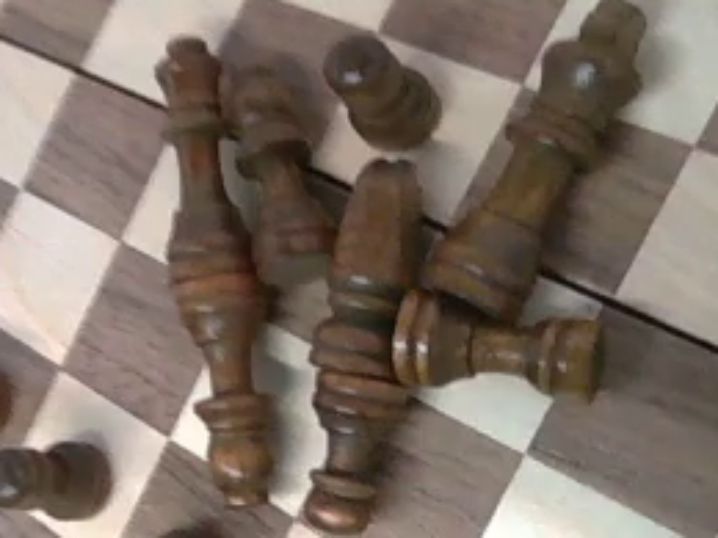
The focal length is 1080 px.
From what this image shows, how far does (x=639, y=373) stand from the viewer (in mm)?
182

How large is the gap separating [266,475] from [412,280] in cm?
4.3

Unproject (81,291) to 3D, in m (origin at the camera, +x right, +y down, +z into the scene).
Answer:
(-0.058, 0.005, 0.222)

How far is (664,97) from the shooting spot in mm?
190

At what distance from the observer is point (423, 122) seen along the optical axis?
0.198m

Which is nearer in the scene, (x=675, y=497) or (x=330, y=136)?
(x=675, y=497)

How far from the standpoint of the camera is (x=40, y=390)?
22.1cm

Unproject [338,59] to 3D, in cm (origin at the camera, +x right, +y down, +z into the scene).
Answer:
(-0.4, -3.5, 18.2)

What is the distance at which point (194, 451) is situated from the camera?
20.6cm

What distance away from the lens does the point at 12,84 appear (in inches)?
9.43

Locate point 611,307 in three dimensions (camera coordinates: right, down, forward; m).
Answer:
(0.040, 0.007, 0.185)

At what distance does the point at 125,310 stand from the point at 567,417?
0.089 meters

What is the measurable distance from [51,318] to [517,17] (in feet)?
0.361

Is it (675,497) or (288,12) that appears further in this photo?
(288,12)

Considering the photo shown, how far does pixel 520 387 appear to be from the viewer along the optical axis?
188mm

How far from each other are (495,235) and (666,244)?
2.8 centimetres

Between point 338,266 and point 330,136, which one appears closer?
point 338,266

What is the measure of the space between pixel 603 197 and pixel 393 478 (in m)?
0.059

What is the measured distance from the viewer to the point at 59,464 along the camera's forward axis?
7.82 inches

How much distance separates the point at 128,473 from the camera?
21.0cm

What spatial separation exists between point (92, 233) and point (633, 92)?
109 millimetres
